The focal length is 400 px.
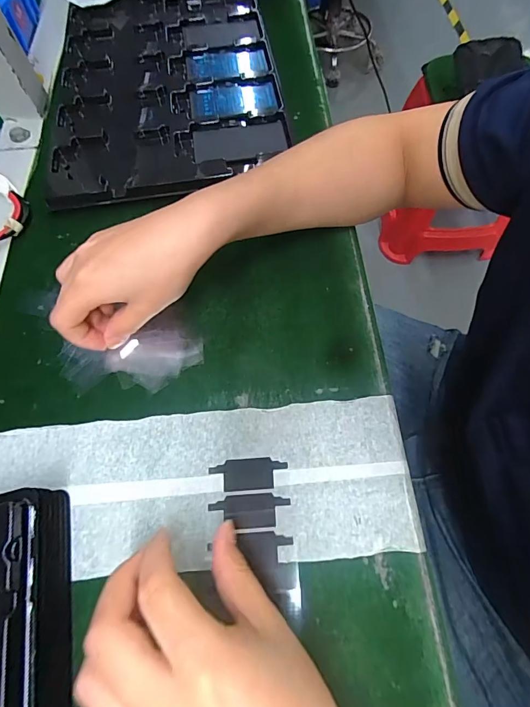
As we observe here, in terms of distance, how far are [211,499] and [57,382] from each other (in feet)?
0.455

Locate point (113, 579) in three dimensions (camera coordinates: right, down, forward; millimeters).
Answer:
(-72, 105, 215)

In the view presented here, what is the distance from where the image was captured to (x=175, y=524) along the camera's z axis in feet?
0.888

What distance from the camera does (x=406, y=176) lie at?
0.990 feet

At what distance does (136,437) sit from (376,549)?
16.8 cm

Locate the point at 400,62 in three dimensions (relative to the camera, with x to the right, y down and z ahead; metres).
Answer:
(0.517, -1.109, 1.348)

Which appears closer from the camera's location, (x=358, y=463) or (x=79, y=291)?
(x=79, y=291)

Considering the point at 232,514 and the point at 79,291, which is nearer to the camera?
the point at 79,291

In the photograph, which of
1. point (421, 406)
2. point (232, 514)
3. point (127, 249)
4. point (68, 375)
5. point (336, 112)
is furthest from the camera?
point (336, 112)

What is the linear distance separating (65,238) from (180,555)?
26.3cm

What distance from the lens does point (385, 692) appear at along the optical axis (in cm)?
24.2

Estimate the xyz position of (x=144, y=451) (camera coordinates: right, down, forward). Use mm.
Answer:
(-80, 62, 285)

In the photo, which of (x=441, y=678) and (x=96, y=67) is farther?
(x=96, y=67)

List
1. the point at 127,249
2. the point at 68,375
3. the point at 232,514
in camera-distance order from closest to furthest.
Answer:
the point at 127,249, the point at 232,514, the point at 68,375

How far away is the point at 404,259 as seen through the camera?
1.130 m

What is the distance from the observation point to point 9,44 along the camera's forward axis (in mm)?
323

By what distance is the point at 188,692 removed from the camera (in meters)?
0.177

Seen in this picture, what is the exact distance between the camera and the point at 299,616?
0.824ft

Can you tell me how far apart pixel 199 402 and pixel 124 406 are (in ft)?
0.172

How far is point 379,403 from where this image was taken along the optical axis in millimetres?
288

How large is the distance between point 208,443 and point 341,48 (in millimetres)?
1518

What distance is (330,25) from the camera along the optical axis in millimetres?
1229
